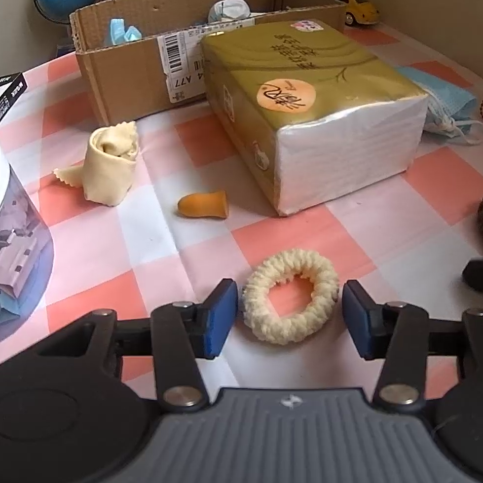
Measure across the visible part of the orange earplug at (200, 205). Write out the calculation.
Physical size: about 2.9 cm
Endpoints: (176, 205), (228, 205)
Apparent size = 228 - 176 = 52 px
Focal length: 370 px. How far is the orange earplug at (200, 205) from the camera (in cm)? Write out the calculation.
Depth = focal length * physical size / apparent size = 370 * 2.9 / 52 = 20.6 cm
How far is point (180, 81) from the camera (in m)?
0.26
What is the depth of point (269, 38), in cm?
22.7
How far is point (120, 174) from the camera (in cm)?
19.5
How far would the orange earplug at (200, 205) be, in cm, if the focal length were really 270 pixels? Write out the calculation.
Depth = focal length * physical size / apparent size = 270 * 2.9 / 52 = 15.1 cm
